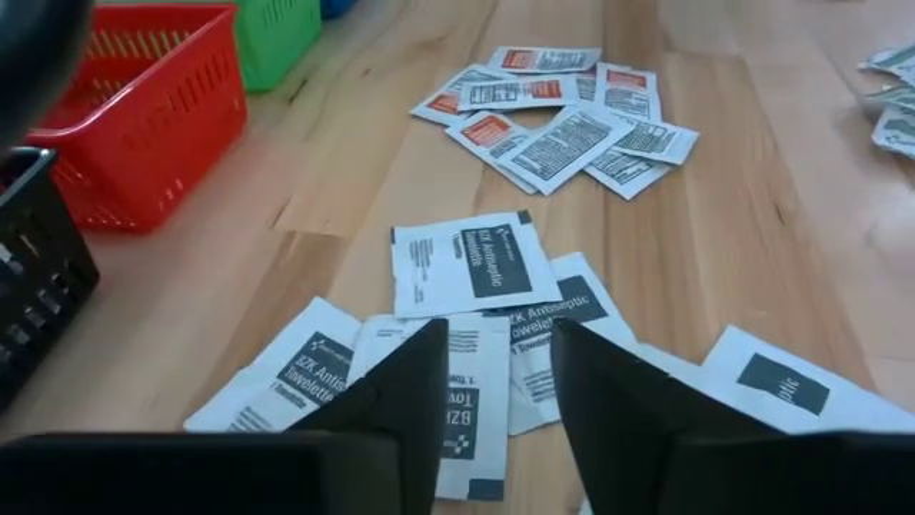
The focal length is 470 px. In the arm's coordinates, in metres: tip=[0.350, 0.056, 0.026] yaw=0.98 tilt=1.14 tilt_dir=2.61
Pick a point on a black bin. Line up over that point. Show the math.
Black bin: at (49, 272)
Where the gripper would land: (509, 405)
Error right in the image ≈ -0.150 m
Error up in the image ≈ 0.042 m
Image right, in the arm's axes = (cos(yaw), sin(yaw)) = (cos(0.98), sin(0.98)) = (0.557, 0.830)
Image up, in the arm's axes = (-sin(yaw), cos(yaw)) = (-0.830, 0.557)
Move = error right × image right + error up × image up = -0.150 × (0.557, 0.830) + 0.042 × (-0.830, 0.557) = (-0.118, -0.101) m
Goal = tip + move = (0.350, 0.056) + (-0.118, -0.101) = (0.232, -0.045) m
Distance to move = √((-0.118)² + (-0.101)²) = 0.155 m
Lined up before moving (within 0.02 m)? 0.155 ≥ 0.02, so no
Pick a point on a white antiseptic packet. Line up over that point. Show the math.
White antiseptic packet: at (586, 129)
Where the gripper would land: (509, 405)
Error right in the image ≈ 0.046 m
Error up in the image ≈ 0.134 m
Image right, in the arm's axes = (cos(yaw), sin(yaw)) = (cos(0.98), sin(0.98)) = (0.557, 0.830)
Image up, in the arm's axes = (-sin(yaw), cos(yaw)) = (-0.830, 0.557)
Move = error right × image right + error up × image up = 0.046 × (0.557, 0.830) + 0.134 × (-0.830, 0.557) = (-0.086, 0.113) m
Goal = tip + move = (0.350, 0.056) + (-0.086, 0.113) = (0.264, 0.169) m
Distance to move = √((-0.086)² + 0.113²) = 0.142 m
Lined up before moving (within 0.02 m)? 0.142 ≥ 0.02, so no
